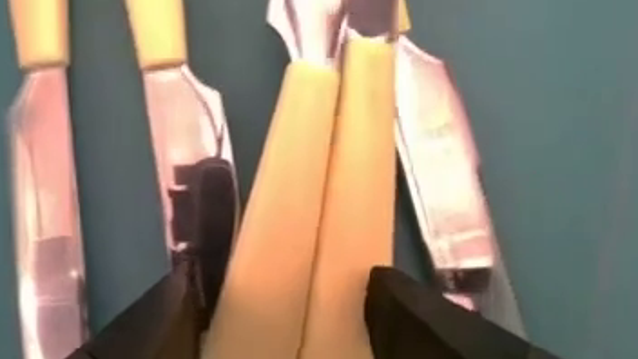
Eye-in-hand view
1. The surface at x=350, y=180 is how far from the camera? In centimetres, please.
Close to 11.4 centimetres.
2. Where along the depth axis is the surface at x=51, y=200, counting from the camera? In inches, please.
Looks like 4.5 inches.
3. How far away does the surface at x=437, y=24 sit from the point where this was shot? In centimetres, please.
13.1 centimetres, roughly.
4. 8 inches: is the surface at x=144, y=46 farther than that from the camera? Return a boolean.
False
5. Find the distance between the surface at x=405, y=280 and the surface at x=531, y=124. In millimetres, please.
Roughly 49 millimetres in a straight line.
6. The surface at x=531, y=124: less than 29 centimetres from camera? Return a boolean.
True
